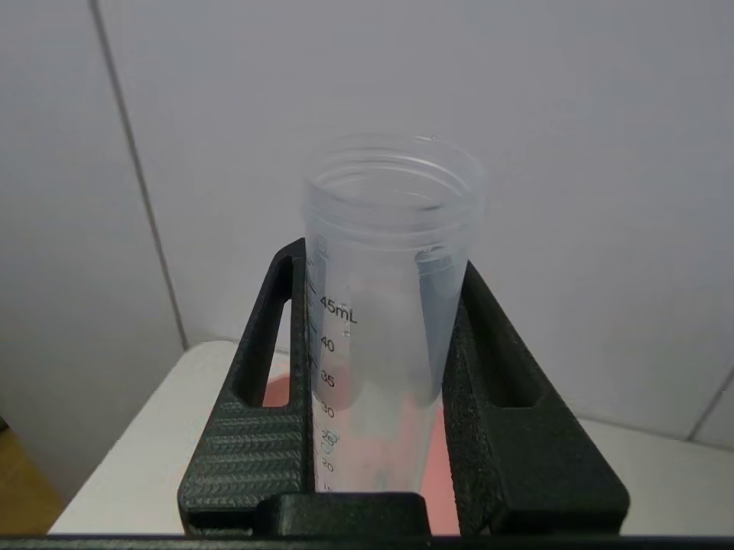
Operator: What's the camera's distance to the tube @ x=388, y=305?
Robot: The camera sees the tube @ x=388, y=305 at a depth of 0.093 metres.
Operator: Checking: how far is the spot at pixel x=607, y=141 from my camera right now?
Robot: From the lens, the spot at pixel x=607, y=141 is about 0.256 metres away.
Operator: Compute the norm of the vector from the spot at pixel x=215, y=374 to the tube @ x=388, y=305.
Robot: Straight-line distance, the spot at pixel x=215, y=374 to the tube @ x=388, y=305: 0.345 metres.
Operator: Looking at this photo, what's the depth of the spot at pixel x=510, y=443?
Robot: From the look of it, the spot at pixel x=510, y=443 is 0.073 metres from the camera.
